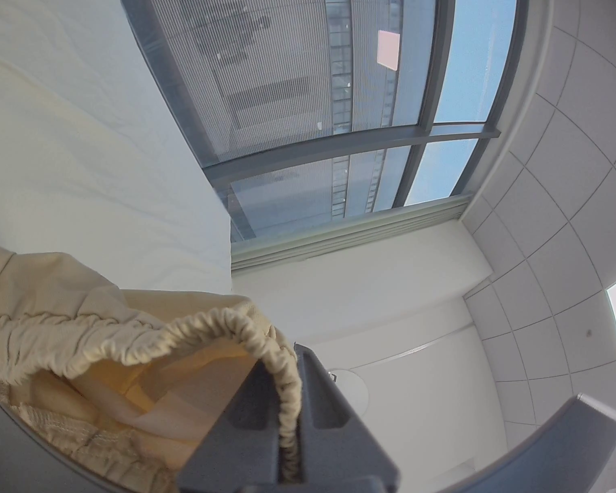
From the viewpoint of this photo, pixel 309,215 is 187.4cm away.
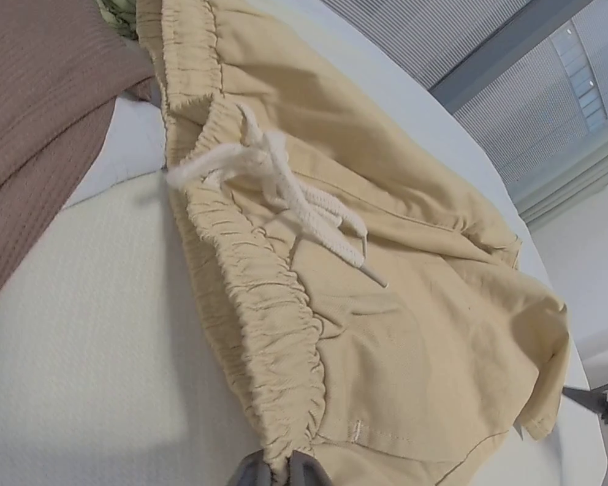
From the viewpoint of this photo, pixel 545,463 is 28.6cm away.
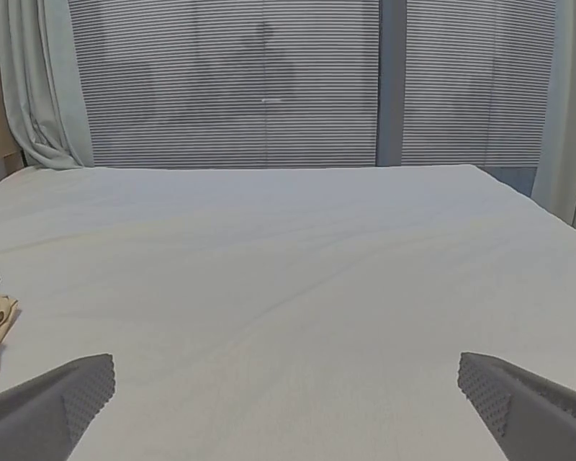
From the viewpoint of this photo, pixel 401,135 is 143.2cm away.
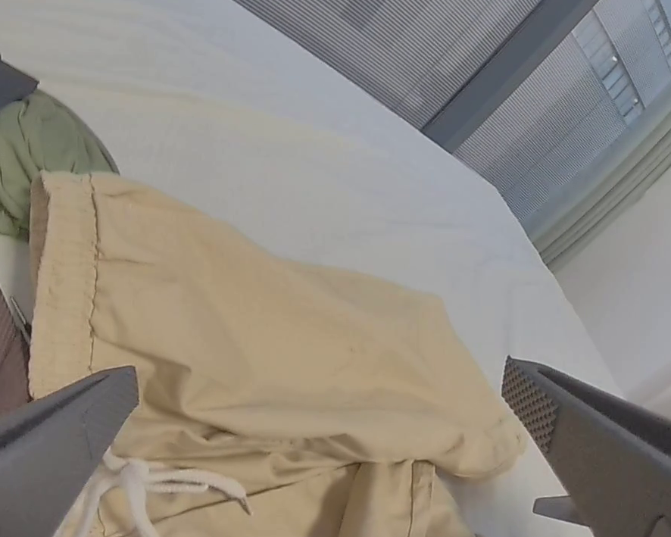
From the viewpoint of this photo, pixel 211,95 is 46.2cm away.
